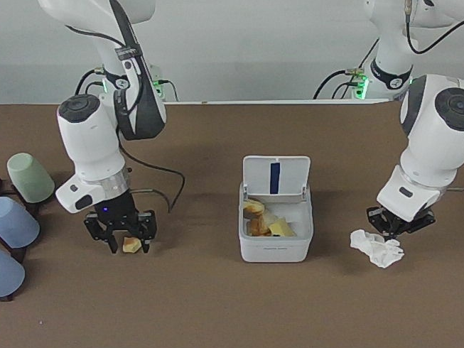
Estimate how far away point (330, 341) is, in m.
0.859
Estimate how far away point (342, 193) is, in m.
1.067
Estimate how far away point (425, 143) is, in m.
0.606
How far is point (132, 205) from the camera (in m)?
0.864
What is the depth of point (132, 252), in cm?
96.1
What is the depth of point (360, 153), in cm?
114.1
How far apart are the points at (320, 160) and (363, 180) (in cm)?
11.9
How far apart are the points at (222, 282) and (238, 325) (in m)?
0.097
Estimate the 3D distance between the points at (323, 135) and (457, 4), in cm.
50.9
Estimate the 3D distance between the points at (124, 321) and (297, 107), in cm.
72.2
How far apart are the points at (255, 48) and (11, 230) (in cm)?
126.8
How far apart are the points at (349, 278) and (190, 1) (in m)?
1.253
